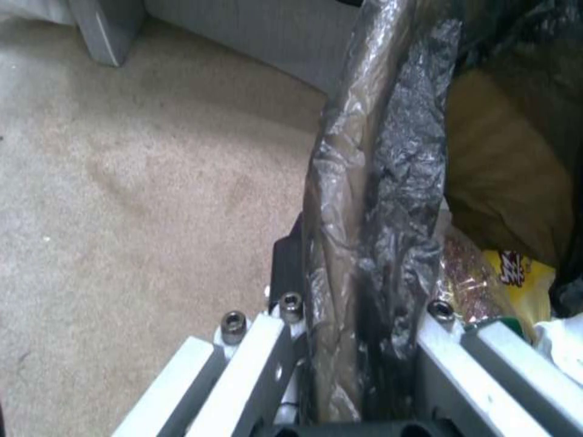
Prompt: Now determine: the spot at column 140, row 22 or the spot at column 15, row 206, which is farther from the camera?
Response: The spot at column 140, row 22

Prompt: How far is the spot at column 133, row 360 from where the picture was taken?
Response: 15.4 inches

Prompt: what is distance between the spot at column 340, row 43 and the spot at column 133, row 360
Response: 20.5 inches

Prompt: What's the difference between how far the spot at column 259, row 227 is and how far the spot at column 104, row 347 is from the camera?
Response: 4.2 inches

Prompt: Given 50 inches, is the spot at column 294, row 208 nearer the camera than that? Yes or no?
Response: Yes

